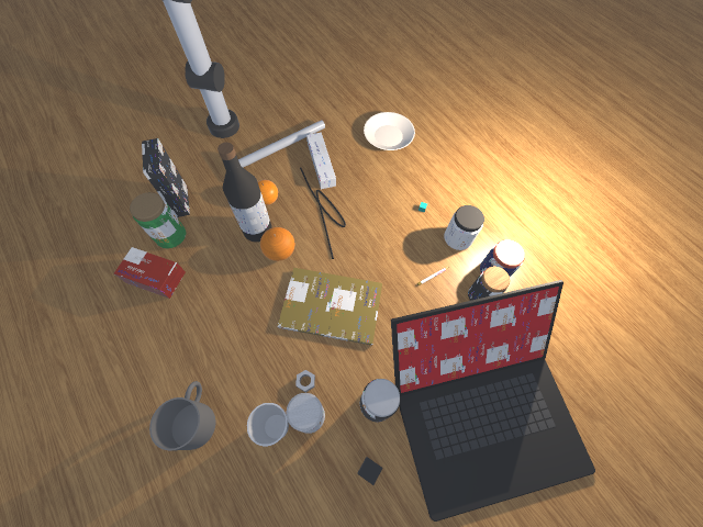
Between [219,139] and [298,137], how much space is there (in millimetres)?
238

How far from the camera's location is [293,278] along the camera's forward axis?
919 millimetres

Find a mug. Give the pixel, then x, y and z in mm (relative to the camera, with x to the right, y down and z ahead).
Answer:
(182, 423), at (-349, 331, 782)

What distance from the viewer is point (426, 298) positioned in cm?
91.9

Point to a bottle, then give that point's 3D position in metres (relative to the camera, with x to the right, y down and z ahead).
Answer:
[244, 195], at (-0.228, -0.144, 0.806)

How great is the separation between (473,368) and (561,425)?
211 millimetres

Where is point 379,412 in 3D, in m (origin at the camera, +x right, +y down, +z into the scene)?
(0.051, 0.271, 0.686)

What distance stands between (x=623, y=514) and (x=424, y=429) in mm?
406

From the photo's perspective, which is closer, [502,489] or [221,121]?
[502,489]

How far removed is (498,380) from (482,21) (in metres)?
1.300

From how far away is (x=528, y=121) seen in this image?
1.184m

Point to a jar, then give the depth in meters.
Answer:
(464, 227), 0.887 meters

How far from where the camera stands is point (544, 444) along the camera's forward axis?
2.534ft

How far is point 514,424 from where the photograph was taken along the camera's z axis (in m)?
0.787

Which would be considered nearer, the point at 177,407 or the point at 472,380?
the point at 177,407

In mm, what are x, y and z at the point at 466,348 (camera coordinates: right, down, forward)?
(235, 174, 773)

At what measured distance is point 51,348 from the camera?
847 mm

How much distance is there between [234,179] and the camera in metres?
0.777

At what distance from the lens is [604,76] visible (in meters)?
1.283

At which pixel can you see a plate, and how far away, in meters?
(389, 131), 1.148 meters
